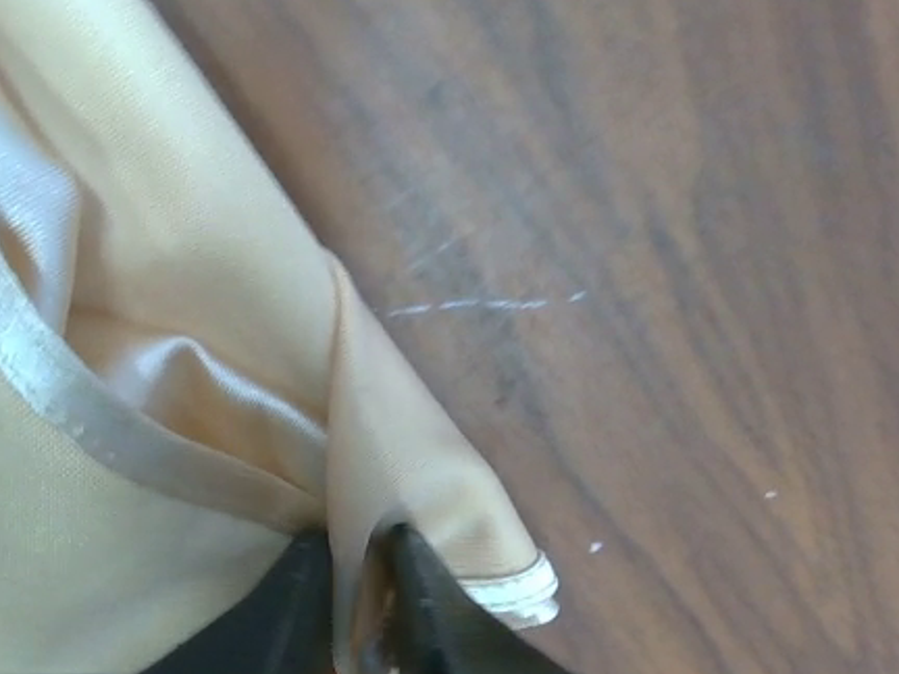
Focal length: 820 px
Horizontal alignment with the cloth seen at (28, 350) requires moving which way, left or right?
Left!
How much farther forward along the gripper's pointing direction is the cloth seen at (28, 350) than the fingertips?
Something like 0.8 centimetres.
